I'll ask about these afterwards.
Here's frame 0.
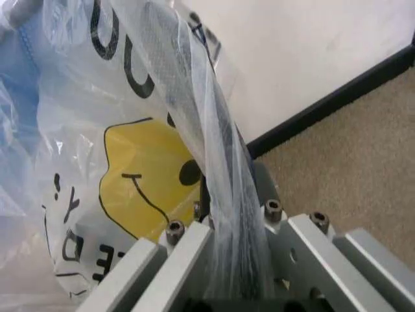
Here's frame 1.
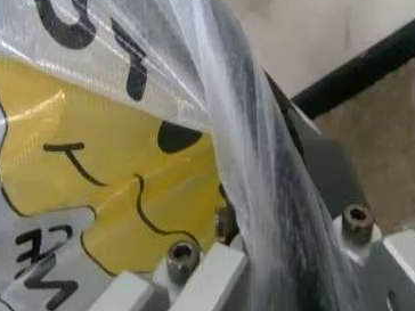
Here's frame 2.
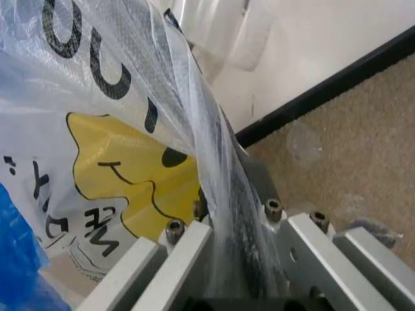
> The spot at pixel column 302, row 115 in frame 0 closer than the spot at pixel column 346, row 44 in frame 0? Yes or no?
No
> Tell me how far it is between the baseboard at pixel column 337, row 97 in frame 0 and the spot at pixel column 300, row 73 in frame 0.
About 13.4 cm
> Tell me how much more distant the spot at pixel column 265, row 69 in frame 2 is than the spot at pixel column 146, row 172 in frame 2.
About 29.2 cm
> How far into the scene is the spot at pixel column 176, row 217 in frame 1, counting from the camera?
About 14.9 cm
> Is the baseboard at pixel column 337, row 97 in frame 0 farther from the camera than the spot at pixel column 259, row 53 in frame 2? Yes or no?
Yes
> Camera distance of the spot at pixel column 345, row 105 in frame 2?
About 46.2 cm
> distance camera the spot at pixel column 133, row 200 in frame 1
About 14.9 cm
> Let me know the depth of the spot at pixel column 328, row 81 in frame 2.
About 45.7 cm
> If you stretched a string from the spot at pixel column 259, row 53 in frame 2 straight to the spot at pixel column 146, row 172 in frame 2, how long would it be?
About 26.5 cm
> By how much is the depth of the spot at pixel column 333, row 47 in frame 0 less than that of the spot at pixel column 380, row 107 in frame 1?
7.3 cm
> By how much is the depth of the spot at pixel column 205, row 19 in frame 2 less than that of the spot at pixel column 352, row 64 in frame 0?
16.6 cm
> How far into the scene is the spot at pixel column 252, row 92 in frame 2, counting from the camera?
About 47.3 cm
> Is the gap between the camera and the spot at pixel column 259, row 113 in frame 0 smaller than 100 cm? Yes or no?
Yes
